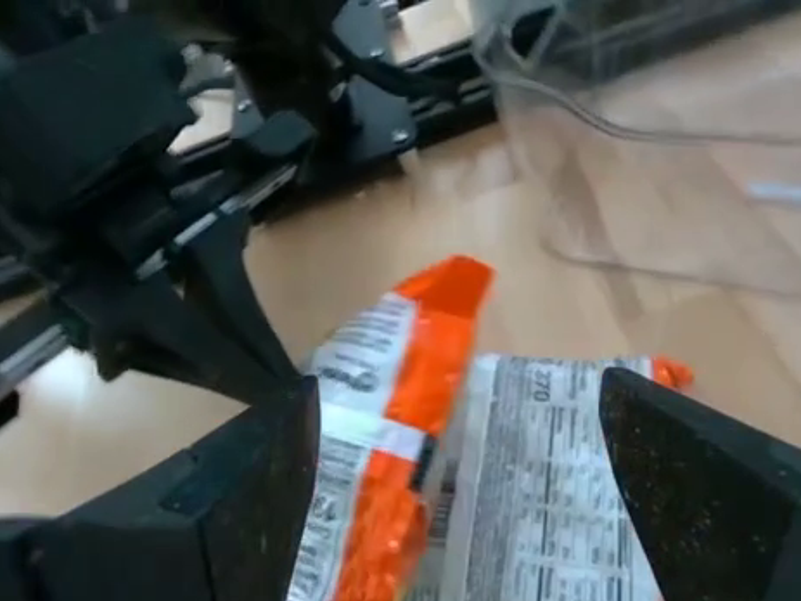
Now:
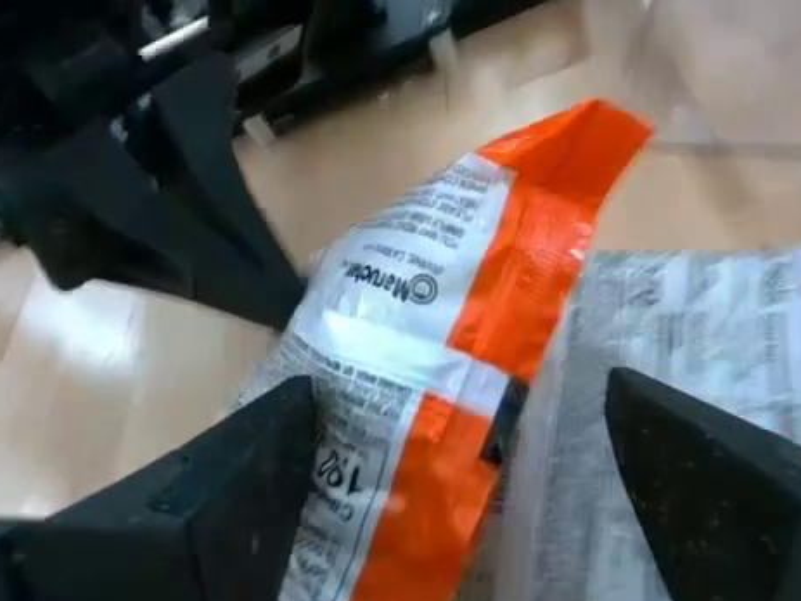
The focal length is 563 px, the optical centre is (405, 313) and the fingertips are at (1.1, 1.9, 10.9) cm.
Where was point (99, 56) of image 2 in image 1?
[156, 221]
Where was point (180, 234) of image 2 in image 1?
[212, 348]
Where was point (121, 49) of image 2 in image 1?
[173, 214]
